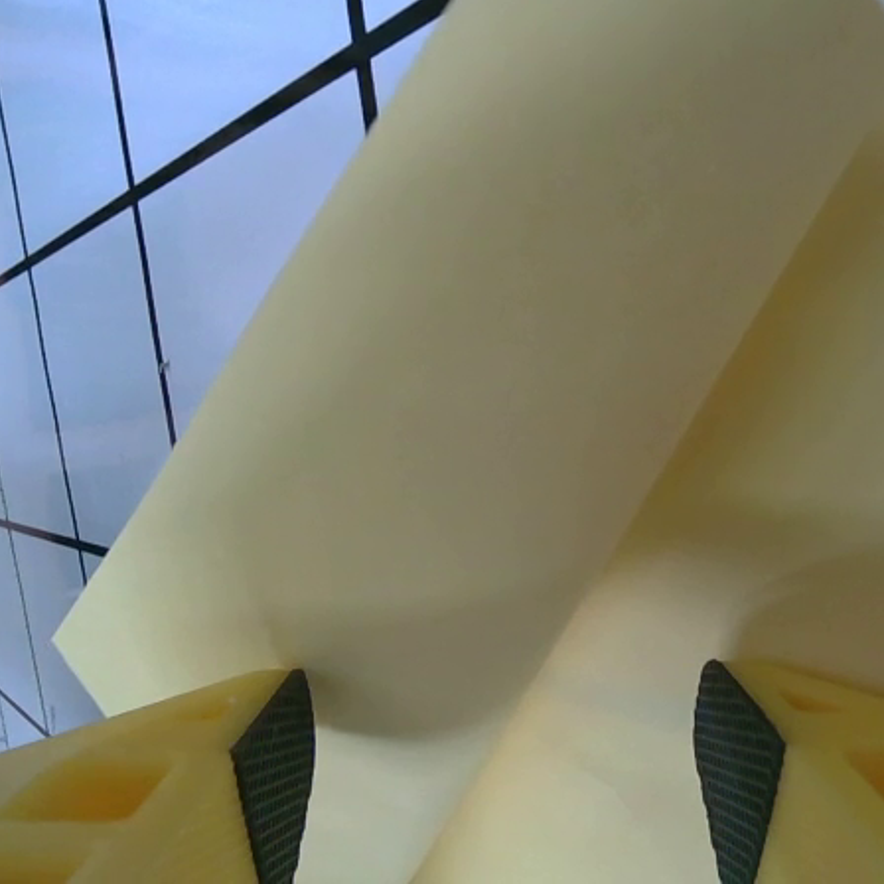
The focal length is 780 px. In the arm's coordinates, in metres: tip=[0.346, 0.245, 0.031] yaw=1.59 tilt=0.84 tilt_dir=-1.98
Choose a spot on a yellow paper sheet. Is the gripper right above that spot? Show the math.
Yellow paper sheet: pixel (442, 419)
Going straight down, the gripper lands at: (537, 690)
Offset right in the image ≈ -0.004 m
Offset up in the image ≈ 0.035 m
Image right, in the arm's axes = (cos(yaw), sin(yaw)) = (cos(1.59), sin(1.59)) = (-0.019, 1.000)
Image up, in the arm's axes = (-sin(yaw), cos(yaw)) = (-1.000, -0.019)
Move = offset right × image right + offset up × image up = -0.004 × (-0.019, 1.000) + 0.035 × (-1.000, -0.019) = (-0.035, -0.005) m
New position = tip + move = (0.346, 0.245) + (-0.035, -0.005) = (0.311, 0.240) m
Distance to move = √((-0.035)² + (-0.005)²) = 0.035 m
Lined up (within 0.02 m)? 0.035 ≥ 0.02, so no
